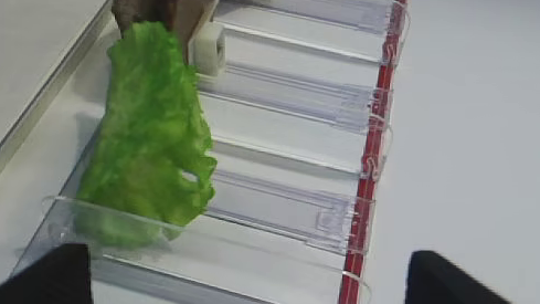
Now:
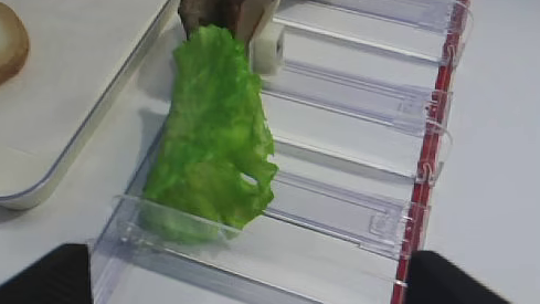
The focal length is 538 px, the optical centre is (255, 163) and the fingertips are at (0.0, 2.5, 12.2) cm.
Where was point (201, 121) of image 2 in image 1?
[136, 116]
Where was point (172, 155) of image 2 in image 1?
[106, 153]
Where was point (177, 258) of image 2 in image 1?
[116, 263]
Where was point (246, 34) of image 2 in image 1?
[185, 33]
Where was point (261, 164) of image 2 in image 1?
[199, 158]
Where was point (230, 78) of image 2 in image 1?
[163, 71]
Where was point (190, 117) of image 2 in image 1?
[125, 114]
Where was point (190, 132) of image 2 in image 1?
[125, 128]
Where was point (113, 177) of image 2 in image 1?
[47, 183]
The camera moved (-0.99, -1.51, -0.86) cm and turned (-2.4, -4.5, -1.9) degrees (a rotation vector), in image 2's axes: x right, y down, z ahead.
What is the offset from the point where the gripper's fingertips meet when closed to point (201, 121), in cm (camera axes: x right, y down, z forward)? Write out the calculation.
In image 1: (136, 116)
Lens distortion: small
With the camera's turn undone = (136, 116) rotated by (2.4, 4.5, 1.9) degrees = (181, 91)
Disparity in y = 91 - 121 = -30 px
Pixels from centre = 91 - 163 = -72 px
Depth = (focal length * move down - pixels from centre * move ahead) / disparity = (538 * (-1.51) - (-72) * (-0.86)) / (-30) = (-812.38 - 61.92) / (-30) = -874.3 / (-30) = 29.1 cm
Right of the camera = (x - centre x) * depth / focal length = (201 - 255) * 29.1 / 538 = -2.9 cm
Down from the camera = (y - centre y) * depth / focal length = (121 - 163) * 29.1 / 538 = -2.3 cm
Offset = (right, down, depth) - fingertips = (-2.9, -2.3, 29.1) - (0.0, 2.5, 12.2) = (-2.9, -4.8, 16.9) cm
Between the fingers? no
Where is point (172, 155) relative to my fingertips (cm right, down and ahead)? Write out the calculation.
In image 1: (106, 153)
Lens distortion: small
With the camera's turn undone = (106, 153) rotated by (2.4, 4.5, 1.9) degrees = (151, 127)
Disparity in y = 127 - 155 = -28 px
Pixels from centre = 127 - 163 = -36 px
Depth = (focal length * move down - pixels from centre * move ahead) / disparity = (538 * (-1.51) - (-36) * (-0.86)) / (-28) = (-812.38 - 30.96) / (-28) = -843.34 / (-28) = 30.1 cm
Right of the camera = (x - centre x) * depth / focal length = (172 - 255) * 30.1 / 538 = -4.6 cm
Down from the camera = (y - centre y) * depth / focal length = (155 - 163) * 30.1 / 538 = -0.4 cm
Offset = (right, down, depth) - fingertips = (-4.6, -0.4, 30.1) - (0.0, 2.5, 12.2) = (-4.6, -2.9, 17.9) cm
Between the fingers? no
